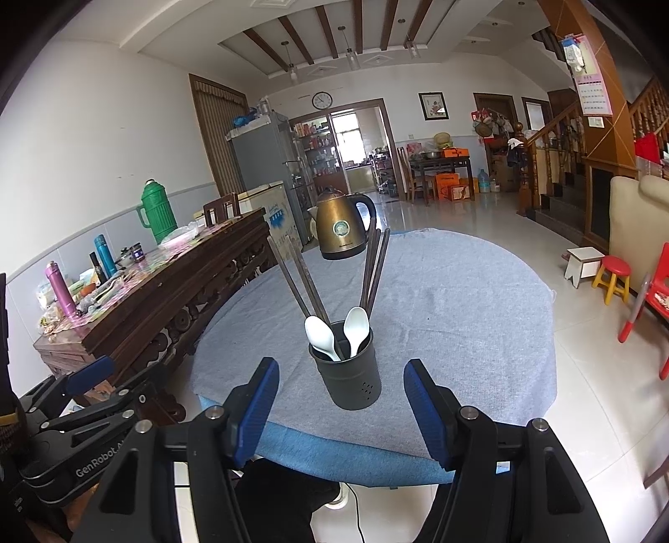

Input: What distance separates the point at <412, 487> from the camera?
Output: 0.64 meters
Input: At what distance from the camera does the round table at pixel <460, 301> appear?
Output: 0.48 meters
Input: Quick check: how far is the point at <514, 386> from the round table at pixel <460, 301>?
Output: 0.23 meters
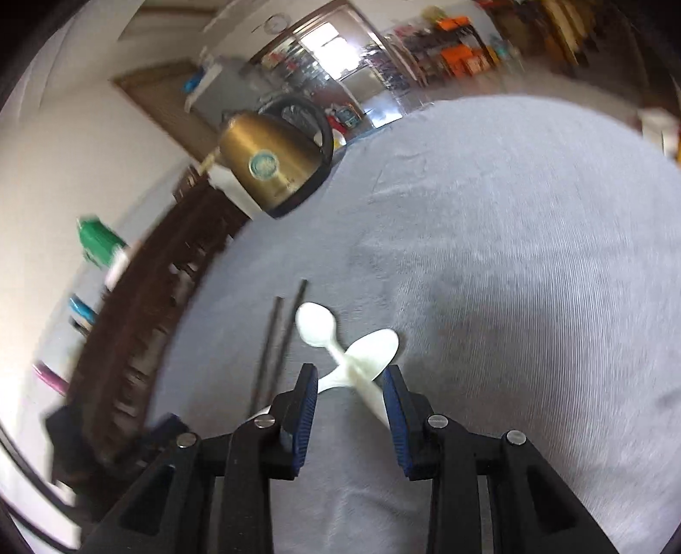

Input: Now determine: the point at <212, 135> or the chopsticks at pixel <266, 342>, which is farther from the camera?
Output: The point at <212, 135>
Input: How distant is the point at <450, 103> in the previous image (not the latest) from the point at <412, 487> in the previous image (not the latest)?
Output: 5.34 meters
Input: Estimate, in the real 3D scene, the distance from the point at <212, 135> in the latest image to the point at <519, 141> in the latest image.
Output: 2.99 meters
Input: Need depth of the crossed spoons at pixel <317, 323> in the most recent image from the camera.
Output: 0.21 meters
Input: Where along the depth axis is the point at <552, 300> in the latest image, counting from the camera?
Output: 0.11 meters
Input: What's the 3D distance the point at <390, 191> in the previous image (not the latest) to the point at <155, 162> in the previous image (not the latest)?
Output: 4.16 meters
